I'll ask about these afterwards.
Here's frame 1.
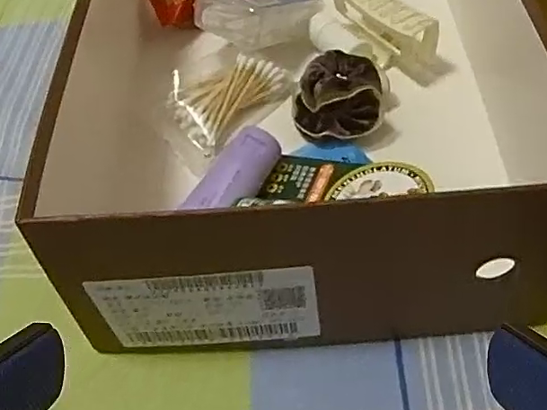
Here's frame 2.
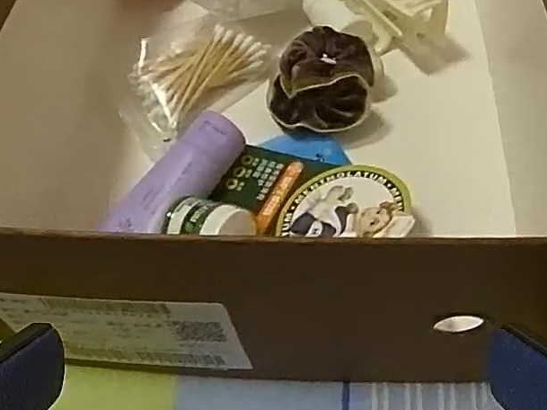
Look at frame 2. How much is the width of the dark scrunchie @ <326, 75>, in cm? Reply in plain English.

My estimate is 5.1 centimeters.

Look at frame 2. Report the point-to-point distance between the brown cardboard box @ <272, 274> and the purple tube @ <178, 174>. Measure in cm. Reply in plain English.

I get 13.0 centimeters.

